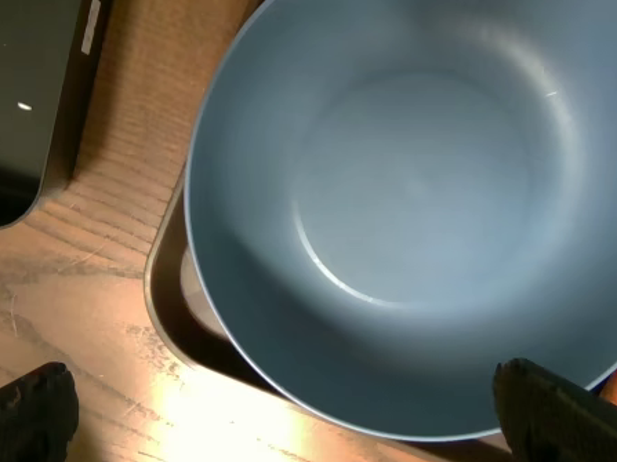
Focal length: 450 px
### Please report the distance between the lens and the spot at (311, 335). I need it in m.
0.209

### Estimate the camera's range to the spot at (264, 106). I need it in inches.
7.4

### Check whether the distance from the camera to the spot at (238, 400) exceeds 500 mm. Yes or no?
no

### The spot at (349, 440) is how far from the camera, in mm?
247

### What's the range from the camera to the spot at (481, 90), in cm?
20.9

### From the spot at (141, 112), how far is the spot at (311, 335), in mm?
132

